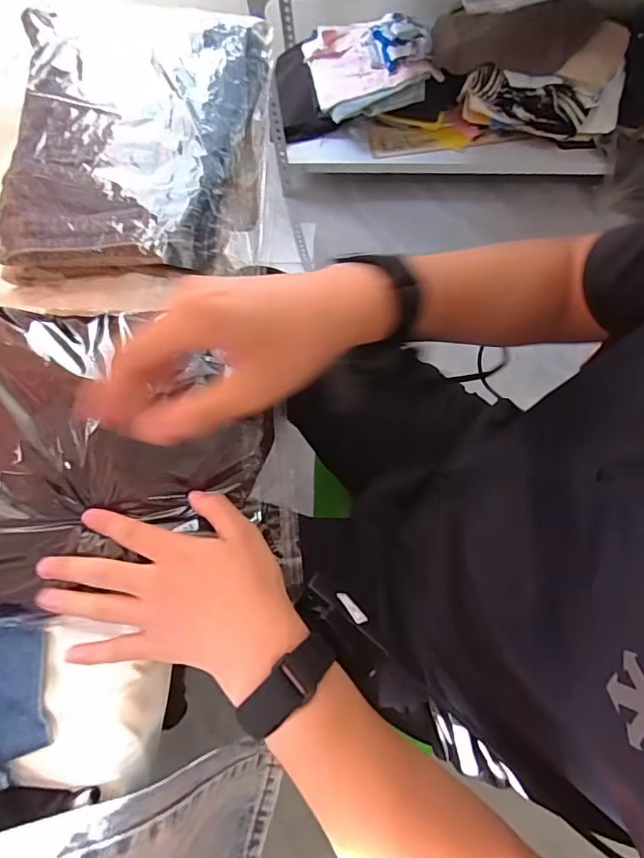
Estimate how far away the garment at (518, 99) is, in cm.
119.8
